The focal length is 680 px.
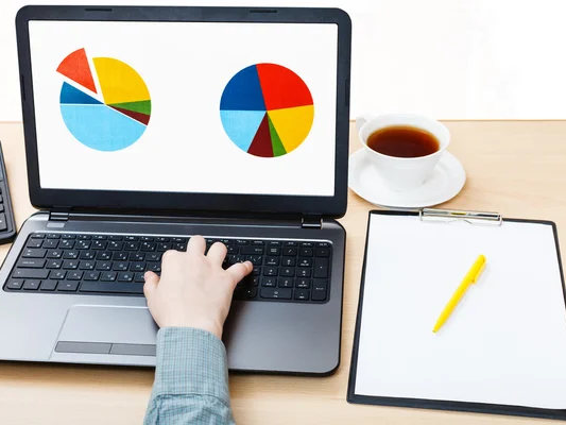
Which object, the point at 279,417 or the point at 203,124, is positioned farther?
the point at 203,124

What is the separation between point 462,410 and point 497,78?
1.58m

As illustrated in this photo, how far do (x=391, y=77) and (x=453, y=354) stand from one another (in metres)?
1.43

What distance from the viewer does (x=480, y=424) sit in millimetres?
666

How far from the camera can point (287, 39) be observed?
840mm

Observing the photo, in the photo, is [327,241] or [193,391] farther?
[327,241]

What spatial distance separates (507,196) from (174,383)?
53cm

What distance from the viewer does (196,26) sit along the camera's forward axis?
0.85 metres

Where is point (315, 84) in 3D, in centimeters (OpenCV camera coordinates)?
(4, -16, 85)

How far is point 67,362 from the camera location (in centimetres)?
73

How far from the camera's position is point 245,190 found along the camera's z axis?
2.88 ft

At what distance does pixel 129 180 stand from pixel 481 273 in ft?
1.51

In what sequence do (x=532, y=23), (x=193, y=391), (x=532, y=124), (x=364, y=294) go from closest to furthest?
(x=193, y=391) < (x=364, y=294) < (x=532, y=124) < (x=532, y=23)

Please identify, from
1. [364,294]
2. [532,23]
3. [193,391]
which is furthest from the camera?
[532,23]

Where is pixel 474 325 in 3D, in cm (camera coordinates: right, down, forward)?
(21, 13, 75)

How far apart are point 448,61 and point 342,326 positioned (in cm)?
152

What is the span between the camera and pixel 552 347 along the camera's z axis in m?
0.73

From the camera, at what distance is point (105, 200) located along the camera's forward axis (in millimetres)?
899

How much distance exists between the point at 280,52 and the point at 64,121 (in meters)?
0.30

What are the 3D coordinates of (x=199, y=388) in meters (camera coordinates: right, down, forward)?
(-0.08, 0.17, 0.67)

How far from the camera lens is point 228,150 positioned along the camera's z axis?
0.88 m

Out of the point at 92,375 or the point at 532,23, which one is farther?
the point at 532,23

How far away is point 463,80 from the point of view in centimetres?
204
